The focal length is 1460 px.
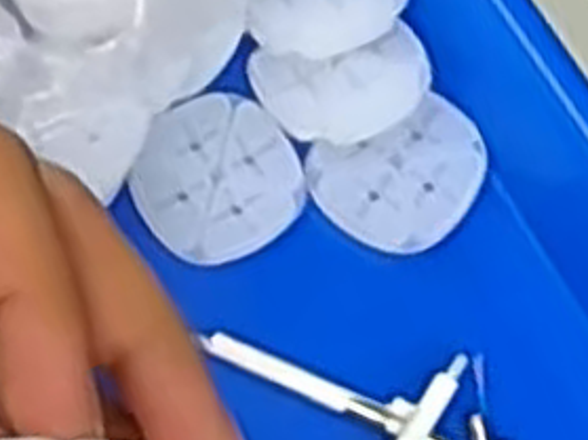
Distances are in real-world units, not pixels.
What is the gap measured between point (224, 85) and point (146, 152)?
0.024m

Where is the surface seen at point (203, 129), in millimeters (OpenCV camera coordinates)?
(-20, -20, 319)

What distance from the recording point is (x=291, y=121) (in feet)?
1.045

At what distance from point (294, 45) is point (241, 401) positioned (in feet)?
0.256

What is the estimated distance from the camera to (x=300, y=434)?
0.306 m

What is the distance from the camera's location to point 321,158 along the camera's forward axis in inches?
12.67

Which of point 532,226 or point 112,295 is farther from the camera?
point 532,226

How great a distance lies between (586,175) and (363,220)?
0.049 m

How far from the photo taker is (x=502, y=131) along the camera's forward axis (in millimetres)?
330

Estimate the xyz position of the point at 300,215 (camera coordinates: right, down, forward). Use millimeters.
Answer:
(1, -1, 321)

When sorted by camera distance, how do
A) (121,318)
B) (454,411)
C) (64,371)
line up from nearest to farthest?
(64,371) → (121,318) → (454,411)

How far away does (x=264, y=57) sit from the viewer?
32.3cm

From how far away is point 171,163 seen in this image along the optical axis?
1.034 ft

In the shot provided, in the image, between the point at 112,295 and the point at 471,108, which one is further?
the point at 471,108

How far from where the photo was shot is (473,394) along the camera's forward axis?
31.2cm

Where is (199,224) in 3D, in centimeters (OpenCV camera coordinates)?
(-2.0, 0.1, 31.6)

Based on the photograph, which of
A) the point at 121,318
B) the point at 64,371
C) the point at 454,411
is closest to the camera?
the point at 64,371

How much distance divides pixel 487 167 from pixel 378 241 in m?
0.029

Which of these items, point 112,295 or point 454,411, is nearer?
point 112,295

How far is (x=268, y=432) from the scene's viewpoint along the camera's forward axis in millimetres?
306

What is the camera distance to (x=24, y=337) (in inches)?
8.06

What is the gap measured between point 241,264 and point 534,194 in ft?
0.216
